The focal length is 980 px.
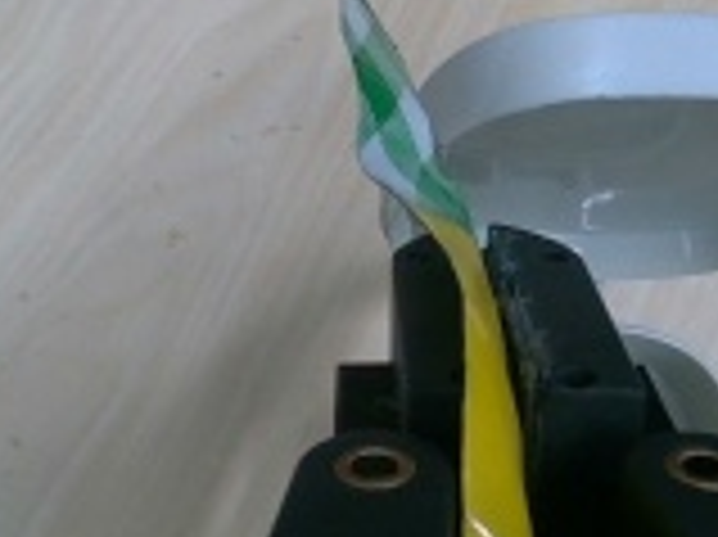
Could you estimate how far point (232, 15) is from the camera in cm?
30.6

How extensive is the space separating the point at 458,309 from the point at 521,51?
0.130 feet

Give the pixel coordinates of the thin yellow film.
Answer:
(485, 453)

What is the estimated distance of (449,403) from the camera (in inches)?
3.36

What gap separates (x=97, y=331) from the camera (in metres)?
0.277

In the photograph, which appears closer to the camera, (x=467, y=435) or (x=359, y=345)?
(x=467, y=435)

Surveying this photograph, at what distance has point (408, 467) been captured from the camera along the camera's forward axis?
7.3 cm

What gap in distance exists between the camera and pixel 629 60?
11.6 centimetres

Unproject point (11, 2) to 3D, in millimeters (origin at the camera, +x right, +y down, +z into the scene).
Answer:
(-105, -80, 297)

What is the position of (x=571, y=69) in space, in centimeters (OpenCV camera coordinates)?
(2.5, -2.4, 11.6)

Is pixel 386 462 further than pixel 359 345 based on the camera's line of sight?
No

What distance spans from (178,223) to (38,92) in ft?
0.188

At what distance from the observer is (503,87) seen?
0.120 m

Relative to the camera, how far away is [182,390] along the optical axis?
0.277 meters

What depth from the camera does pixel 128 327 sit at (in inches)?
10.98

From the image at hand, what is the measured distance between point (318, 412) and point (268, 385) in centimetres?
1.6

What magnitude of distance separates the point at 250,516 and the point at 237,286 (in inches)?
2.55

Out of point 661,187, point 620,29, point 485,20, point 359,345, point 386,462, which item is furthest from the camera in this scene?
point 485,20
